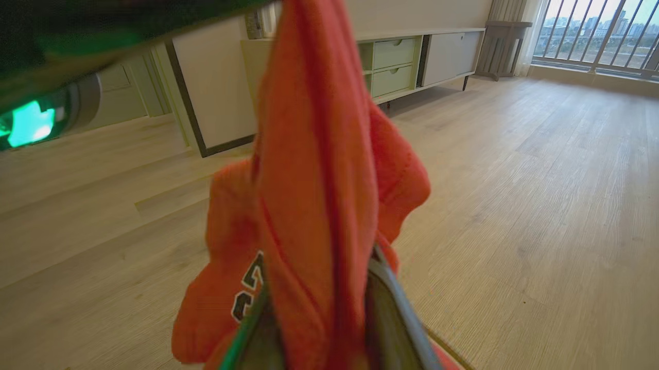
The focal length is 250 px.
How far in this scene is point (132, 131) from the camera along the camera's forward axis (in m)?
1.821

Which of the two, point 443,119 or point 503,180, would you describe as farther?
point 443,119

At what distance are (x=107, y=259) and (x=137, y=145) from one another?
104.6 centimetres

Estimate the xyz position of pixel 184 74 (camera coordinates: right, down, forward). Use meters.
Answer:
(-0.680, -0.525, 1.193)

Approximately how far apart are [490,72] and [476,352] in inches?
132.60

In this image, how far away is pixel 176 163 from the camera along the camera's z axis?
1.347 metres

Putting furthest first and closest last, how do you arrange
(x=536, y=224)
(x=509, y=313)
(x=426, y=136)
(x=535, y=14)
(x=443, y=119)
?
(x=535, y=14) → (x=443, y=119) → (x=426, y=136) → (x=536, y=224) → (x=509, y=313)

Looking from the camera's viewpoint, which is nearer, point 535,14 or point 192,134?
point 192,134

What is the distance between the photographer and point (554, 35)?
2.859 m

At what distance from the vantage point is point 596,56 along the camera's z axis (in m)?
2.647

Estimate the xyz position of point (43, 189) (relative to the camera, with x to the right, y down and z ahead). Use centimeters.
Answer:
(-136.4, 1.5, 116.7)

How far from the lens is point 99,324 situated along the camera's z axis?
2.031ft

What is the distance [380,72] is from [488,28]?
231.9cm

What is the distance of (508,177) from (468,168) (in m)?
0.167

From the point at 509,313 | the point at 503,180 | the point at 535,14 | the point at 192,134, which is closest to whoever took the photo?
the point at 509,313

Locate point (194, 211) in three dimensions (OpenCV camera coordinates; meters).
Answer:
(-0.519, 0.100, 0.990)

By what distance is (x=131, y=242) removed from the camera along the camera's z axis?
0.860 metres

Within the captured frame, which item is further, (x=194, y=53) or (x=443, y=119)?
(x=443, y=119)

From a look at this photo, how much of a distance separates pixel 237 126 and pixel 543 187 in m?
1.504

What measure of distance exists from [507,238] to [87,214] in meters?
1.553

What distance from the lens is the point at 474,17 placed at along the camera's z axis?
2.715 meters

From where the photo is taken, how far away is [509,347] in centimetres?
53.7

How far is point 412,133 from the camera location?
157.4 cm
